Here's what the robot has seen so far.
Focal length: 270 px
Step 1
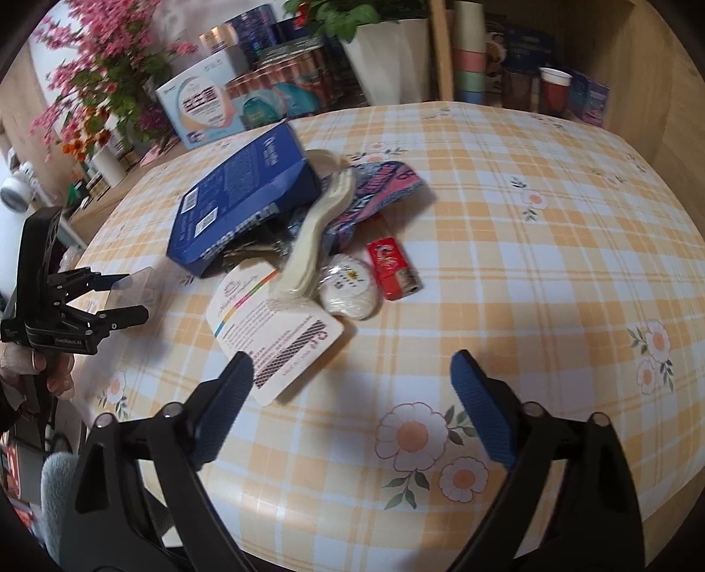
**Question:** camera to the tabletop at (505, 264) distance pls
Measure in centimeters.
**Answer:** Around 17.4cm.

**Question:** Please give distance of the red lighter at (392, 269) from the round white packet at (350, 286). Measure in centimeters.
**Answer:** That's roughly 3.1cm.

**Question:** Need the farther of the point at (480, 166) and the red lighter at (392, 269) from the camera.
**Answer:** Looks like the point at (480, 166).

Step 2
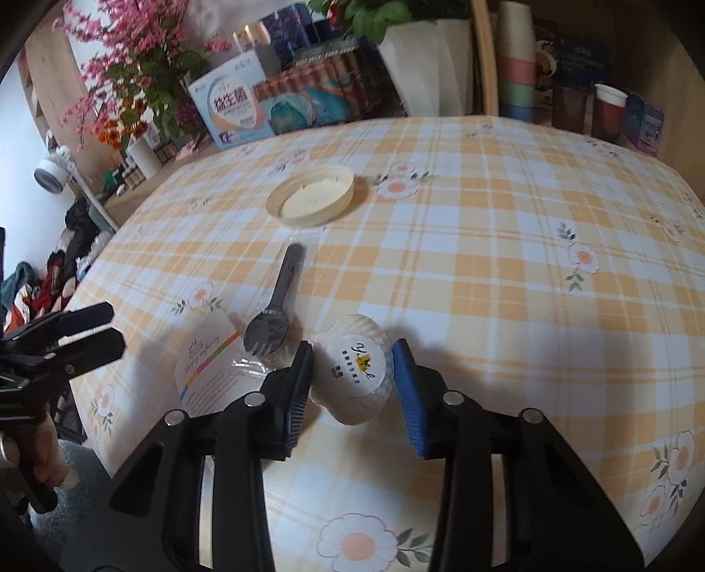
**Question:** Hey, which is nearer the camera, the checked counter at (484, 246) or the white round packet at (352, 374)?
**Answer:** I'd say the white round packet.

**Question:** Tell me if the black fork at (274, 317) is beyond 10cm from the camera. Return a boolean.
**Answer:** true

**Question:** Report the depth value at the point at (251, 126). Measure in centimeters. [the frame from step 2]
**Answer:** Roughly 56.7cm.

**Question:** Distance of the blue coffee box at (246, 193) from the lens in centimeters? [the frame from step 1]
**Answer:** About 19.6cm.

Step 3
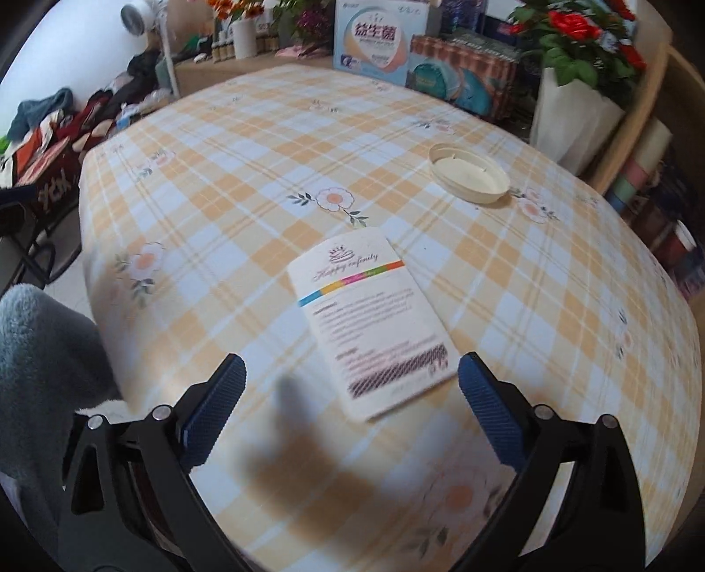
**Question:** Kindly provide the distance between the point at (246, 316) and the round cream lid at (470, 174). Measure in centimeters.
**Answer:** Around 25.3cm, point to point.

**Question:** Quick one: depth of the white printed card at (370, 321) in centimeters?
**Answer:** Its depth is about 14.4cm.

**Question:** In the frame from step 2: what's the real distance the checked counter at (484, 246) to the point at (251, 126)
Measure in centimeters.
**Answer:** Roughly 64.0cm in a straight line.

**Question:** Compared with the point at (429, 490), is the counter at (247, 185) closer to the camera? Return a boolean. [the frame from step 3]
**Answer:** false

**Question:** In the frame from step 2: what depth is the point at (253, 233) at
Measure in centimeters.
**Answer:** That's 25.5cm.

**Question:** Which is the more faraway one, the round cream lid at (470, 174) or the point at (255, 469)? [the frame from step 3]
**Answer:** the round cream lid at (470, 174)

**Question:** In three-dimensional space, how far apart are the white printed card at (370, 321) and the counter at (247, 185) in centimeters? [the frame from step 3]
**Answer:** Roughly 16.8cm.

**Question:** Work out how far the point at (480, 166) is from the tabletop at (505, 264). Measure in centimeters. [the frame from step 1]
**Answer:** ~13.5cm

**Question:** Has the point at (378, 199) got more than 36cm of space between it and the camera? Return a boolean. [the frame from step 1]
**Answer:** false

